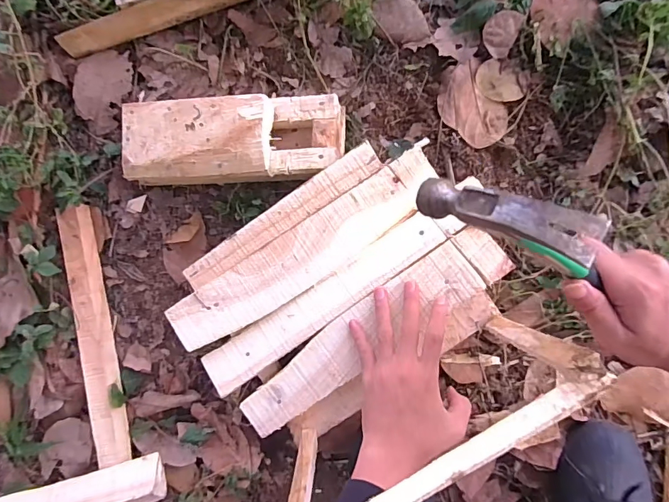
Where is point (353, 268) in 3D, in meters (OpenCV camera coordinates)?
(0.022, 0.021, 0.496)

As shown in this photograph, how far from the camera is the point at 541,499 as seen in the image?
19.87 inches

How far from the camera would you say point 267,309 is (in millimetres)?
506

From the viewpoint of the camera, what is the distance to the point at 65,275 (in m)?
0.575

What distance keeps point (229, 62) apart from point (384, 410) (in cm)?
46.6

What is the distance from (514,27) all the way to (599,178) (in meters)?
0.200

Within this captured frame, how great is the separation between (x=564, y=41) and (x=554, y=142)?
0.110 m

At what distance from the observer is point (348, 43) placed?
54.4 centimetres

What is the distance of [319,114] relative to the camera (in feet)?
1.656

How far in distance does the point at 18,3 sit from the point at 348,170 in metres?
0.469

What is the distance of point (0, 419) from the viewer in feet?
1.924

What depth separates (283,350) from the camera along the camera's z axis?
50.9cm

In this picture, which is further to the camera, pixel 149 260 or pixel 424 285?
pixel 149 260

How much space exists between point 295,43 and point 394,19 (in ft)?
0.419

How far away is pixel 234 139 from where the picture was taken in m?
0.502

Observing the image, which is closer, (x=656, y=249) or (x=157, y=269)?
(x=656, y=249)

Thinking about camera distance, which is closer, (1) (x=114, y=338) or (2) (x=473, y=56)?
(2) (x=473, y=56)

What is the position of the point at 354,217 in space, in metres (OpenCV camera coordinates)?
(0.023, -0.039, 0.496)

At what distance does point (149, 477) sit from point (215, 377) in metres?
0.137

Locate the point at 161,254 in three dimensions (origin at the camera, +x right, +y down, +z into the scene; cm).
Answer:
(-23.6, 0.5, 59.0)

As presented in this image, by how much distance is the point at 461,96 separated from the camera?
0.518m
